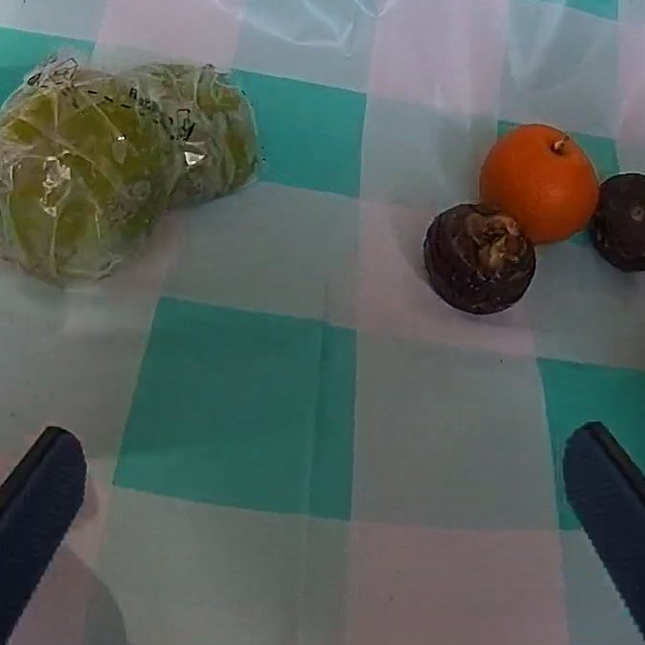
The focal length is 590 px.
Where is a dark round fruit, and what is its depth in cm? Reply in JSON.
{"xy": [479, 258], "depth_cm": 17.0}
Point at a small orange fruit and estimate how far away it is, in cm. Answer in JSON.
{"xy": [537, 172], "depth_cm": 18.8}
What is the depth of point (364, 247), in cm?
19.0
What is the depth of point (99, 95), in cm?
13.7
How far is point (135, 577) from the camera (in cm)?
11.0
